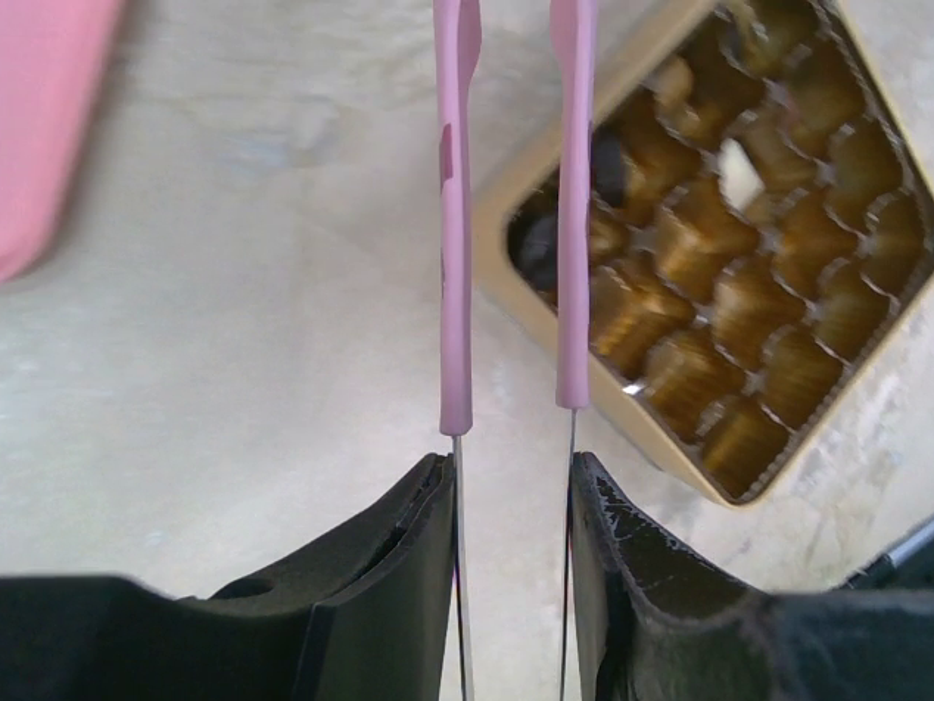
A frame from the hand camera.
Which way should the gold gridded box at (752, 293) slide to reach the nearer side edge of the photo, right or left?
Right
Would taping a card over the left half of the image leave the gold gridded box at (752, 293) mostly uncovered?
Yes
